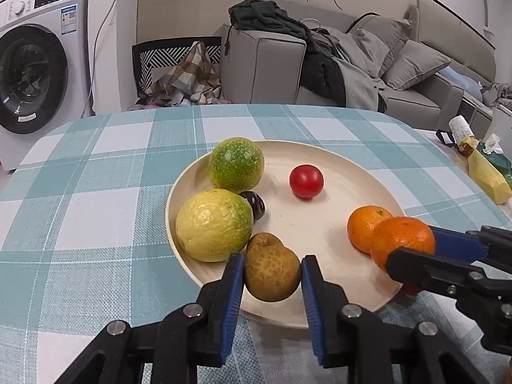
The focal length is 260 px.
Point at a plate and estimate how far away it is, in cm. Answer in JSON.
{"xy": [312, 226], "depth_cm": 20.6}
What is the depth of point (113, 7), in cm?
56.4
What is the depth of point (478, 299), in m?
0.083
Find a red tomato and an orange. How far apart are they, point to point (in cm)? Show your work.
Red tomato: at (305, 179), depth ≈ 21.7 cm
Orange: at (361, 224), depth ≈ 18.1 cm
Difference across the image ≈ 5.2 cm
Depth difference = 21.7 - 18.1 = 3.6 cm
Straight-line distance = √(difference across the image² + depth difference²) = √(5.2² + 3.6²) = 6.3 cm
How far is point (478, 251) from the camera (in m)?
0.121
